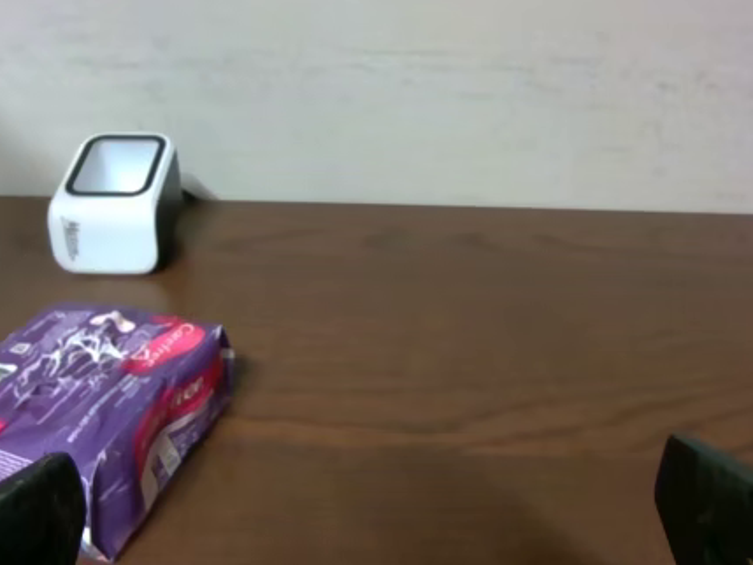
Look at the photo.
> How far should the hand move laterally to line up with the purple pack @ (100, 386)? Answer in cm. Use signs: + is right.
-12.5
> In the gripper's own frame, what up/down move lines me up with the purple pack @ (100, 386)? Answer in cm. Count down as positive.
8.5
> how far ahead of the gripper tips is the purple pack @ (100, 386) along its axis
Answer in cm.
15.6
